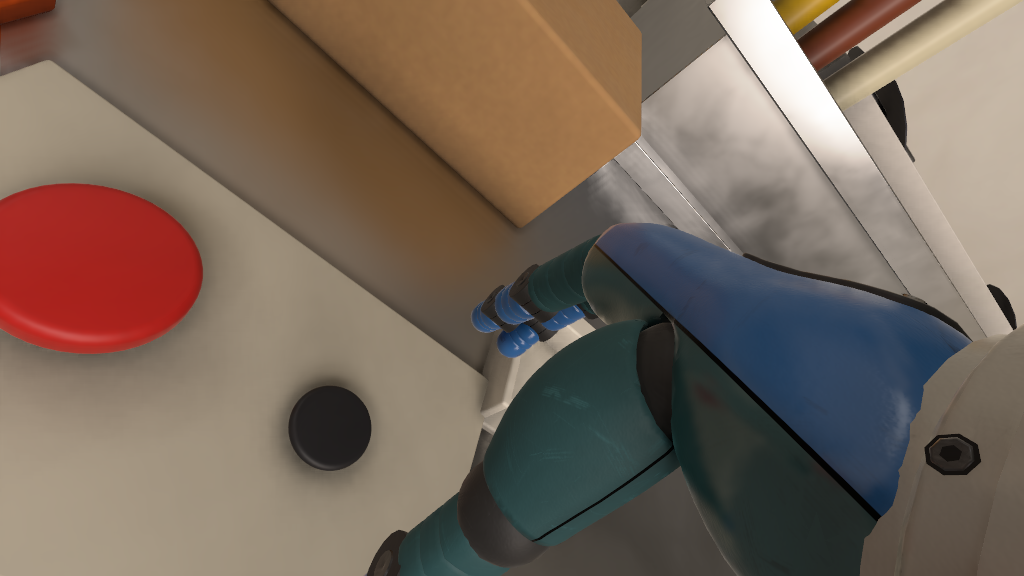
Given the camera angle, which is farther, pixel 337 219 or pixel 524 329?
pixel 337 219

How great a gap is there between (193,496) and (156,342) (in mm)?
59

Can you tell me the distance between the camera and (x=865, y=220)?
651mm

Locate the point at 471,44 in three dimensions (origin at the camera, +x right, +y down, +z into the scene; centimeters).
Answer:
(-2.7, -16.2, 32.2)

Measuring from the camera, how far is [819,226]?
71.3cm

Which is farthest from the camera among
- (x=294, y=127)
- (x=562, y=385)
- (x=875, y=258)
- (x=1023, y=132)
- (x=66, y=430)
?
(x=1023, y=132)

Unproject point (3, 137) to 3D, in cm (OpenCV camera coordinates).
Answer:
(-18.9, -5.6, 18.0)

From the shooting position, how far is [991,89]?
3.847ft

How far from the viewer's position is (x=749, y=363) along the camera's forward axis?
65mm

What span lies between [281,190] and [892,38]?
722 mm

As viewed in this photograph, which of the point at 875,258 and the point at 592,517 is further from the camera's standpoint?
the point at 875,258

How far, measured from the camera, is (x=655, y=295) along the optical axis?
9.4 cm

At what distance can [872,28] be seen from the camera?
57.4cm

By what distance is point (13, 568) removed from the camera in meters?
0.135

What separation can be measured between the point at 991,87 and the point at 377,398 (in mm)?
1633

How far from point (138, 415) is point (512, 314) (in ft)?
0.448

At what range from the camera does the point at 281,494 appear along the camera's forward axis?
18.9 cm

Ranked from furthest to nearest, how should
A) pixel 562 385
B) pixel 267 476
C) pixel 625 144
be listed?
1. pixel 625 144
2. pixel 267 476
3. pixel 562 385

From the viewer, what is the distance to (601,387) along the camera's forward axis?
8.3 cm

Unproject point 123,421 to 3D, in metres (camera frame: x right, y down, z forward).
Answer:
(-0.134, 0.046, 0.166)

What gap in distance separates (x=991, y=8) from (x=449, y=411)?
73.7 cm

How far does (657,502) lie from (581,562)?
0.108m

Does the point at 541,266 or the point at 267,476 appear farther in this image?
the point at 267,476
